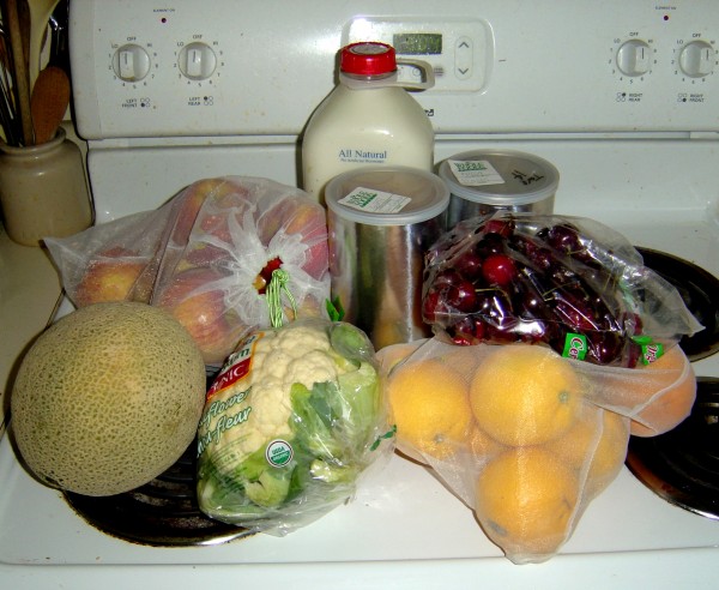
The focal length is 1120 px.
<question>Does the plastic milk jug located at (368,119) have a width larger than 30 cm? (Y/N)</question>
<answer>N</answer>
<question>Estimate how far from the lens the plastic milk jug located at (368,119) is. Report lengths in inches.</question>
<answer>Roughly 37.0 in from the viewpoint.</answer>
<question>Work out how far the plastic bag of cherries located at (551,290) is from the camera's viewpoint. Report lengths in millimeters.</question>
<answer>It's about 831 mm away.</answer>
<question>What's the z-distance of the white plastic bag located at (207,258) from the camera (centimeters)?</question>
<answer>Close to 92.0 cm.</answer>
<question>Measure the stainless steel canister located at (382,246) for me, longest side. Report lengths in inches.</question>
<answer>5.8 in.</answer>
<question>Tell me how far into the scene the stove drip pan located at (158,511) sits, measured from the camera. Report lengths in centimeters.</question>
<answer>Looks like 80.5 cm.</answer>
